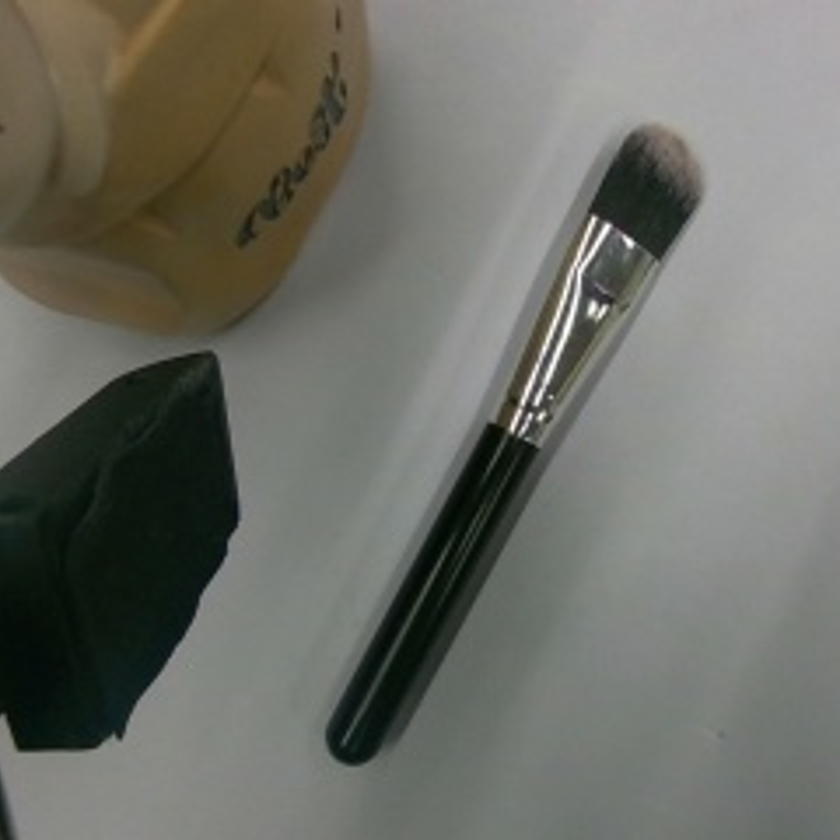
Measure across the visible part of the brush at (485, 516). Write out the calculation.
Real span ~ 14.1 cm
Edges: (363, 760), (678, 135)
Apparent span = sqrt((678 - 363)**2 + (760 - 135)**2) = 700 px
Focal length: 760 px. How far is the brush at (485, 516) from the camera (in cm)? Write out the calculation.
Depth = focal length * real span / apparent span = 760 * 14.1 / 700 = 15.3 cm
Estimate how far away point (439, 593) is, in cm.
15.0
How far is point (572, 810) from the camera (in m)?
0.158
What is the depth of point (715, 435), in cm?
15.8
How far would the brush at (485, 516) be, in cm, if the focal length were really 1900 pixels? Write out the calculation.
Depth = focal length * real span / apparent span = 1900 * 14.1 / 700 = 38.3 cm
